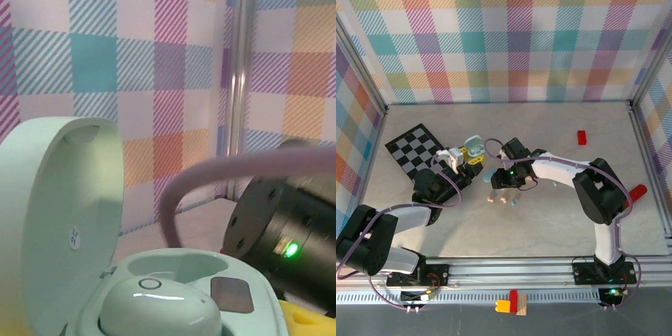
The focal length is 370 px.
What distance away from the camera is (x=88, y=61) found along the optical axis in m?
0.59

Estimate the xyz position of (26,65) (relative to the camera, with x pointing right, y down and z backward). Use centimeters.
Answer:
(-19.6, -14.2, -52.0)

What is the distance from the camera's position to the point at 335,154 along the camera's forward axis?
8.3cm

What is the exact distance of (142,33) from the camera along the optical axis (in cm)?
65.9

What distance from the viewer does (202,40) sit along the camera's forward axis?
0.78 metres

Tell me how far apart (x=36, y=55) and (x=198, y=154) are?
42.6 centimetres

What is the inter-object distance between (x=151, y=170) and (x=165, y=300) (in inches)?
26.77

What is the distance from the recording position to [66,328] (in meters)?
0.06

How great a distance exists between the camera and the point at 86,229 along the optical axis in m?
0.09

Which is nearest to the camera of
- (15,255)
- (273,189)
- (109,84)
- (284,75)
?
(15,255)

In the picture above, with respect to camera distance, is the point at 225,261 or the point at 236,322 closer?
the point at 236,322

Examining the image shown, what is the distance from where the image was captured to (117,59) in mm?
630

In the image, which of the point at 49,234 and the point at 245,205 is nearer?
the point at 49,234

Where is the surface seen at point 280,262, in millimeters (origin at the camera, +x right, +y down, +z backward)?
(48, 40, -152)

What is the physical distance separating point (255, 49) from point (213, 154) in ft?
0.85

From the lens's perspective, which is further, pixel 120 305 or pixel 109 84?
pixel 109 84

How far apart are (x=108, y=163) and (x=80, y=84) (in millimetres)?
524

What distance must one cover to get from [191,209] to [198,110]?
8.63 inches

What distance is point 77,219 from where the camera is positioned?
0.09 m

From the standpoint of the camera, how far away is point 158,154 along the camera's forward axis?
2.457ft

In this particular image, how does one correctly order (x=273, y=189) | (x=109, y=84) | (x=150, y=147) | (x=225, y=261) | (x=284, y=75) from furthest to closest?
(x=284, y=75) > (x=150, y=147) > (x=109, y=84) > (x=273, y=189) > (x=225, y=261)

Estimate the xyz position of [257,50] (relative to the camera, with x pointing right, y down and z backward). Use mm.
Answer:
(205, -266, -842)

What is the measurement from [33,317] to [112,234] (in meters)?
0.04
